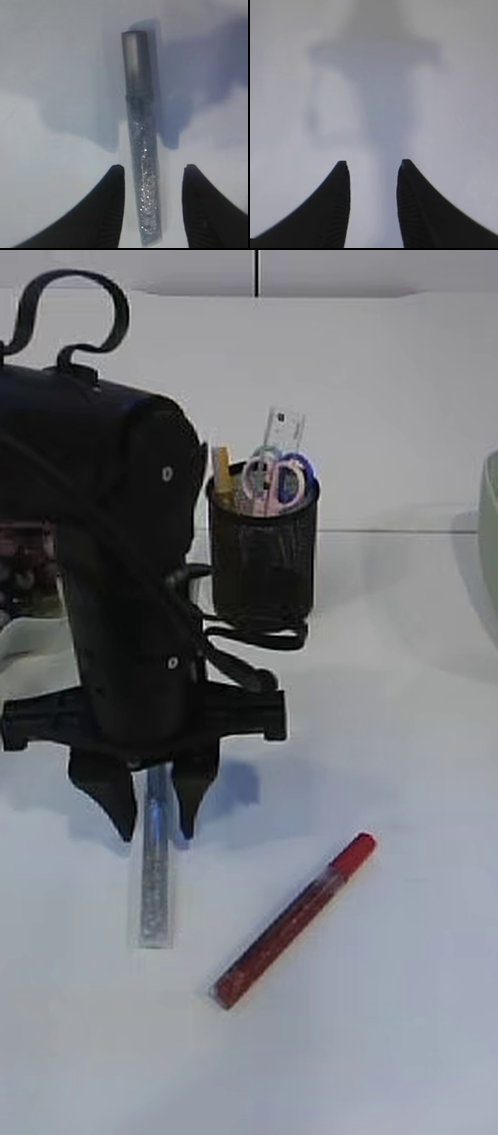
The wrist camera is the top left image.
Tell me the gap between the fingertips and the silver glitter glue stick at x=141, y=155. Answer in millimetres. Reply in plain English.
The gap from the gripper tips to the silver glitter glue stick at x=141, y=155 is around 22 mm.
